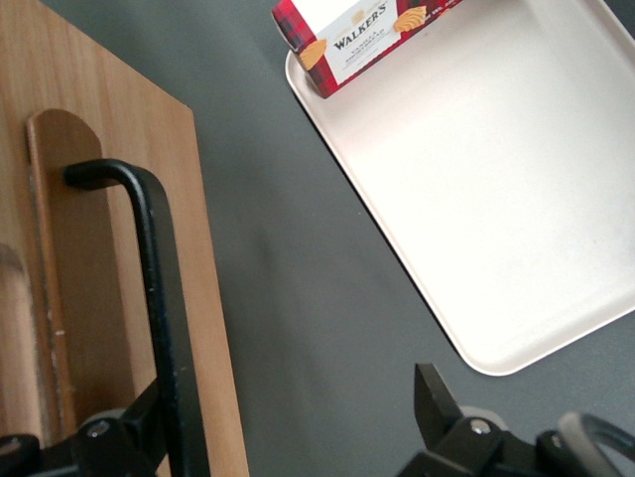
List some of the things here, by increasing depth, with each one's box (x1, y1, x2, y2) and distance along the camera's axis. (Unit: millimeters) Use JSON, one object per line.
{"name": "red plaid cookie box", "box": [272, 0, 461, 97], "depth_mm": 307}
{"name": "white tray", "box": [286, 0, 635, 375], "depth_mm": 357}

